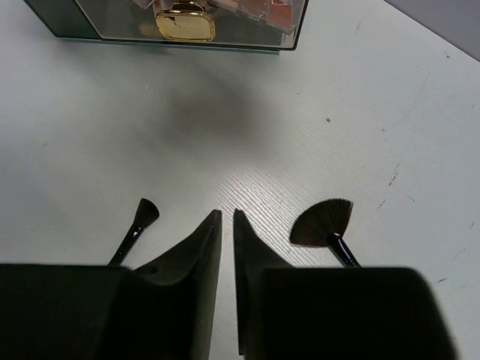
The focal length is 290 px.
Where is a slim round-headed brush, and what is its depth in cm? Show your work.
Location: (142, 217)
Opposite edges: (125, 257), (152, 202)
Size in pixels = sqrt((152 - 125)^2 + (257 - 202)^2) = 61 px
Real size: about 7.2 cm
Depth = focal length * real size / size in pixels = 290 * 7.2 / 61 = 34.2 cm
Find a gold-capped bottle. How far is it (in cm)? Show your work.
Location: (184, 22)
Opposite edges: (156, 21), (214, 21)
Size in pixels = 214 - 156 = 58 px
Real size: about 3.9 cm
Depth = focal length * real size / size in pixels = 290 * 3.9 / 58 = 19.5 cm
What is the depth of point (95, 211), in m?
0.362
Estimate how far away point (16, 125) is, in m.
0.394
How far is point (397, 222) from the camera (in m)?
0.354
